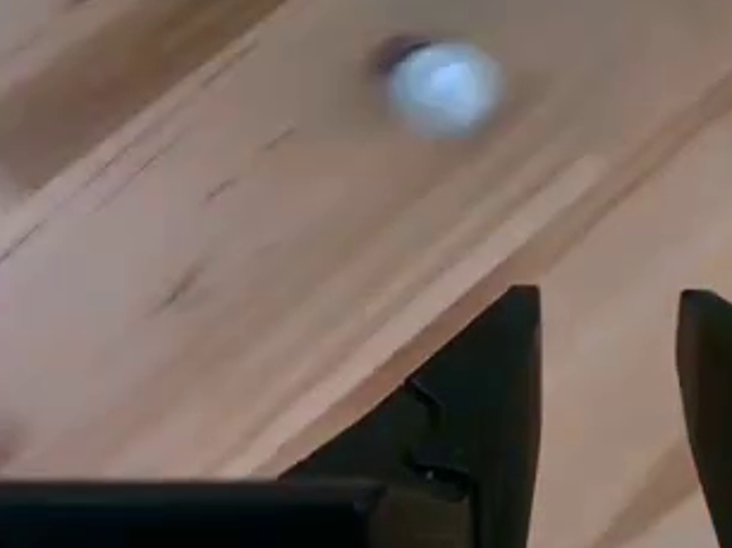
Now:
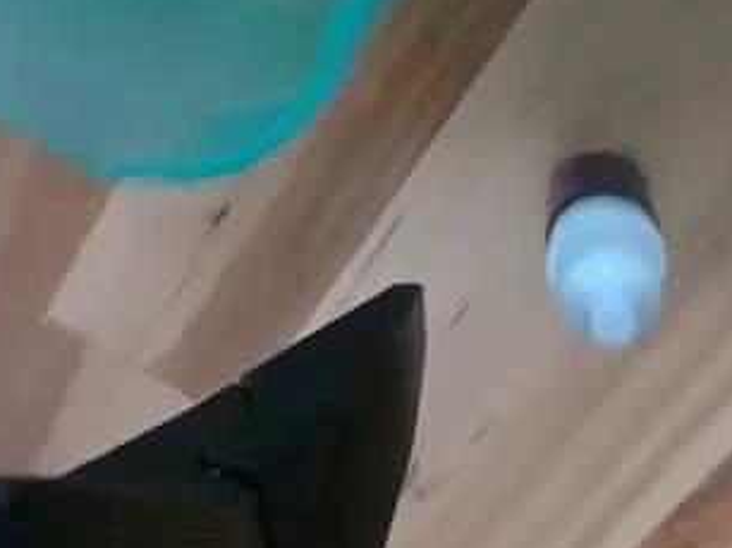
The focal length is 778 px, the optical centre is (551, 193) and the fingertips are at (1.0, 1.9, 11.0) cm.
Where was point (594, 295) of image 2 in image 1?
[447, 100]
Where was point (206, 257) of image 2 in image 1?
[57, 29]
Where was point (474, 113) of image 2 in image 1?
out of view
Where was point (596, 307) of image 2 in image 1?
[447, 110]
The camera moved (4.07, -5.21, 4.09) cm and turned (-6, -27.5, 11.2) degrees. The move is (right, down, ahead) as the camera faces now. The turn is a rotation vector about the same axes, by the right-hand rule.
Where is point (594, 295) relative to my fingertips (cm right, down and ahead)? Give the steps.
Same point in image 1: (447, 100)
Lens distortion: small
Corrected for the turn = (447, 100) rotated by (6, 27.5, -11.2) degrees = (805, -7)
Shift in y = -7 - 295 = -302 px
Pixels from centre = -7 - 193 = -200 px
Depth = (focal length * move down - pixels from centre * move ahead) / shift = (778 * (-5.21) - (-200) * 4.09) / (-302) = (-4053.38 - (-818)) / (-302) = -3235.38 / (-302) = 10.7 cm
Right of the camera = (x - centre x) * depth / focal length = (594 - 551) * 10.7 / 778 = 0.6 cm
Down from the camera = (y - centre y) * depth / focal length = (295 - 193) * 10.7 / 778 = 1.4 cm
From the fingertips = (right, down, depth) - fingertips = (0.6, 1.4, 10.7) - (1.0, 1.9, 11.0) = (-0.4, -0.5, -0.3) cm
Between the fingers? yes
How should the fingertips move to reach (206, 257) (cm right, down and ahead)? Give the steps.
Same point in image 1: (57, 29)
Lens distortion: small
Corrected for the turn = (57, 29) rotated by (6, 27.5, -11.2) degrees = (452, 27)
Shift in x = 452 - 206 = 246 px
Pixels from centre = 452 - 551 = -99 px
Depth = (focal length * move right - pixels from centre * move ahead) / shift = (778 * 4.07 - (-99) * 4.09) / 246 = (3166.46 - (-404.91)) / 246 = 3571.37 / 246 = 14.5 cm
Right of the camera = (x - centre x) * depth / focal length = (206 - 551) * 14.5 / 778 = -6.4 cm
Down from the camera = (y - centre y) * depth / focal length = (257 - 193) * 14.5 / 778 = 1.2 cm
From the fingertips = (right, down, depth) - fingertips = (-6.4, 1.2, 14.5) - (1.0, 1.9, 11.0) = (-7.4, -0.7, 3.5) cm
Between the fingers? no
